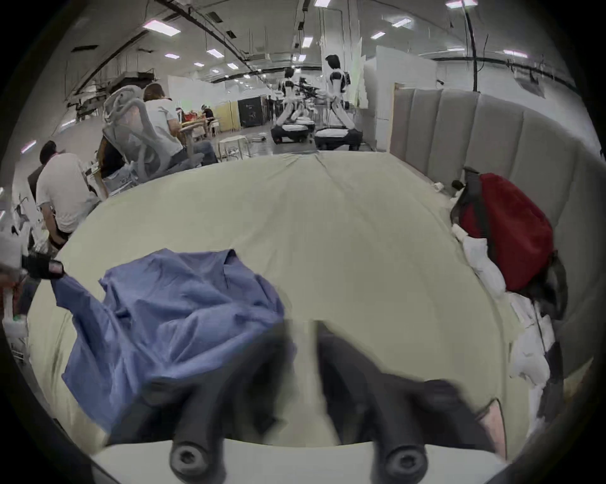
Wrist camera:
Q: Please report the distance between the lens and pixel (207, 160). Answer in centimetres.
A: Approximately 137.9 cm.
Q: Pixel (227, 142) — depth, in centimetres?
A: Approximately 160.2 cm.
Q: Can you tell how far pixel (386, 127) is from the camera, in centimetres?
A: Approximately 216.9 cm.
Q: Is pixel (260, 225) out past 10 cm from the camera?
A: Yep.
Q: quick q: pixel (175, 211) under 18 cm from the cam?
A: Nope.
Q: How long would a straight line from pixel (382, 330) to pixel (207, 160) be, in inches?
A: Approximately 69.1 in.
